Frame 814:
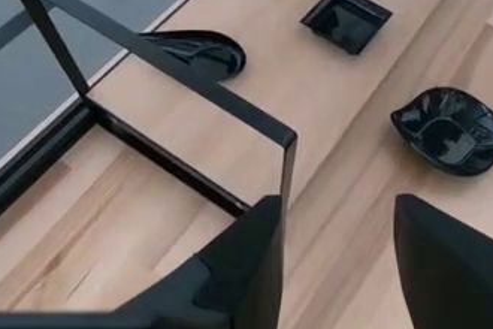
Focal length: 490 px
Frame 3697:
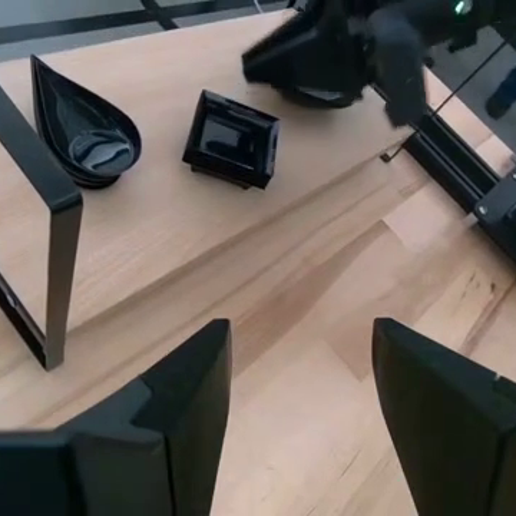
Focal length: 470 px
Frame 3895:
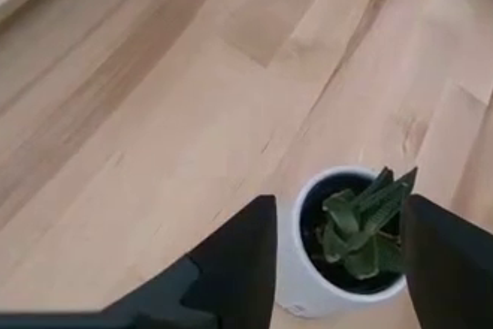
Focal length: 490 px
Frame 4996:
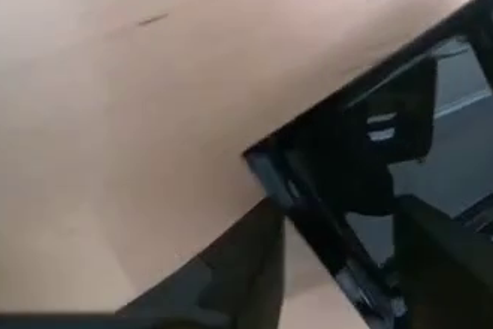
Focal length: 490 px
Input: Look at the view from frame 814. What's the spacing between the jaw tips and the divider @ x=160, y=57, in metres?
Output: 0.180 m
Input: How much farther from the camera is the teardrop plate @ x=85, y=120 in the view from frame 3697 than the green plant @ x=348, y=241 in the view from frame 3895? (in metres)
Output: 0.052 m
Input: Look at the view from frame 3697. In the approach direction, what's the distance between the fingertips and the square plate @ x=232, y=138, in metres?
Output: 0.260 m
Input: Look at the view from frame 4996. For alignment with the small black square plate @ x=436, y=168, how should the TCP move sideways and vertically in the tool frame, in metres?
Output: right by 0.019 m; up by 0.014 m
